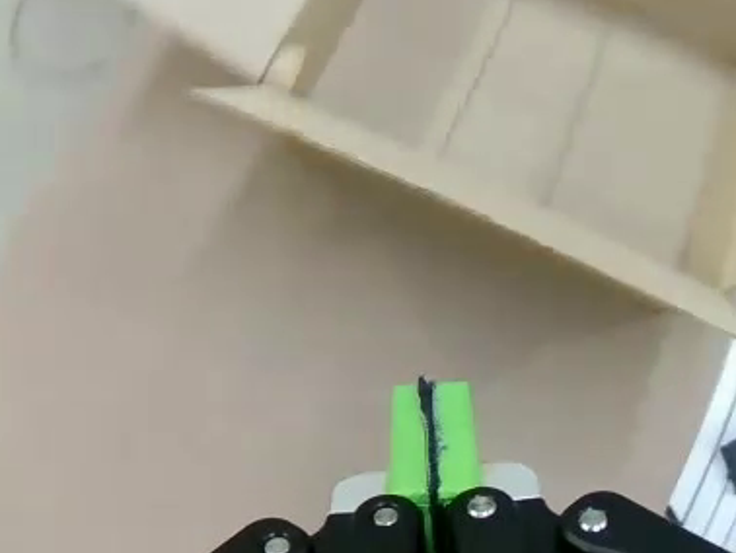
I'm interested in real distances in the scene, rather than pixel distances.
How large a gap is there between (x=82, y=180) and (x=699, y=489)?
0.67 meters

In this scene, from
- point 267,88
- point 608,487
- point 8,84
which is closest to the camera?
point 267,88

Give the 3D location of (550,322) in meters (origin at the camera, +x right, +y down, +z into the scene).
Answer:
(0.144, 0.037, 0.548)

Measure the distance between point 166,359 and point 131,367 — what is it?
0.101ft

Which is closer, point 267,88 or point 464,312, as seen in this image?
point 267,88

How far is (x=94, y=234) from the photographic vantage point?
566mm

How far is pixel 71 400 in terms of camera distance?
0.54 meters

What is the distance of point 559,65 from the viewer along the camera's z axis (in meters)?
0.59

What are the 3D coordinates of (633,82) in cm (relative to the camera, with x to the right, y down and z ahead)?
(23.9, -17.0, 58.6)

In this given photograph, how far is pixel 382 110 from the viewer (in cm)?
58.3

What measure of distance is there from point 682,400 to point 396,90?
35.3 centimetres

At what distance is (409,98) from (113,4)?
1.32 meters

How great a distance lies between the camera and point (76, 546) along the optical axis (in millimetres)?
524

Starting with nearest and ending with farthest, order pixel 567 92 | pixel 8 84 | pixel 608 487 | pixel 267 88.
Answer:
pixel 267 88 → pixel 608 487 → pixel 567 92 → pixel 8 84

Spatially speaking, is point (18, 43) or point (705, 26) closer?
point (705, 26)

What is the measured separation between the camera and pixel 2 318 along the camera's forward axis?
55.6 centimetres

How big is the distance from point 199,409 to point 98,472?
10.3 cm

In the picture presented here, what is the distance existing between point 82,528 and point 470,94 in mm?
489

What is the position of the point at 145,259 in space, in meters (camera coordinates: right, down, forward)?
(-0.183, -0.012, 0.562)

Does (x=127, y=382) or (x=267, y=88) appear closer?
(x=267, y=88)

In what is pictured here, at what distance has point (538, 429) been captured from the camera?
1.750 feet

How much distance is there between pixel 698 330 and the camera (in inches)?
21.45

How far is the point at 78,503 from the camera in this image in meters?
0.53
